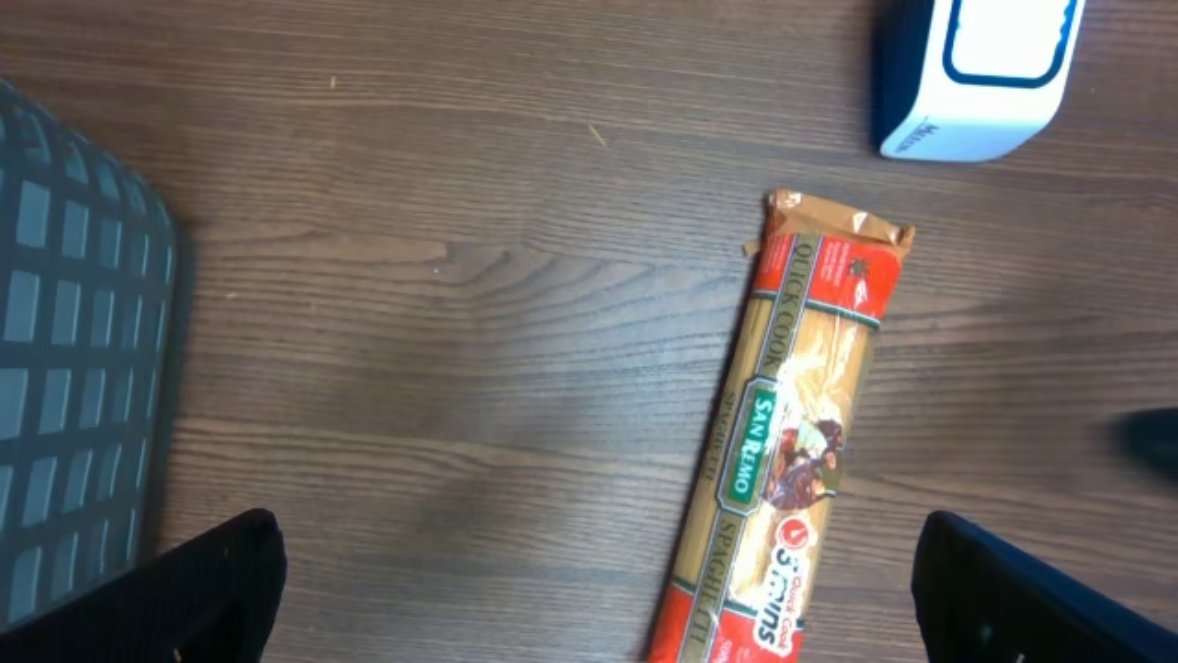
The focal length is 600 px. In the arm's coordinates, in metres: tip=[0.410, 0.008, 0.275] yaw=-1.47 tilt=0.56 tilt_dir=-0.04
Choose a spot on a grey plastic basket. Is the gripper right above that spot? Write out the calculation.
Grey plastic basket: at (87, 232)
Where the gripper would land: (550, 432)
Gap right in the picture ≈ -0.212 m
Gap up in the picture ≈ 0.094 m
Picture right, in the arm's axes = (cos(yaw), sin(yaw)) = (cos(-1.47), sin(-1.47)) = (0.101, -0.995)
Picture up, in the arm's axes = (-sin(yaw), cos(yaw)) = (0.995, 0.101)
Move = gap right * picture right + gap up * picture up = -0.212 * (0.101, -0.995) + 0.094 * (0.995, 0.101) = (0.072, 0.220) m
Goal = tip + move = (0.410, 0.008) + (0.072, 0.220) = (0.482, 0.228) m
Length of the move = sqrt(0.072^2 + 0.220^2) = 0.231 m
Lined up (within 0.02 m)? 0.231 >= 0.02, so no
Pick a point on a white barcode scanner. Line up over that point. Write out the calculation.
White barcode scanner: at (970, 54)
Where the gripper would land: (550, 432)
Gap right in the picture ≈ 0.239 m
Gap up in the picture ≈ 0.224 m
Picture right, in the arm's axes = (cos(yaw), sin(yaw)) = (cos(-1.47), sin(-1.47)) = (0.101, -0.995)
Picture up, in the arm's axes = (-sin(yaw), cos(yaw)) = (0.995, 0.101)
Move = gap right * picture right + gap up * picture up = 0.239 * (0.101, -0.995) + 0.224 * (0.995, 0.101) = (0.247, -0.215) m
Goal = tip + move = (0.410, 0.008) + (0.247, -0.215) = (0.657, -0.207) m
Length of the move = sqrt(0.247^2 + (-0.215)^2) = 0.327 m
Lined up before the move (within 0.02 m)? 0.327 >= 0.02, so no
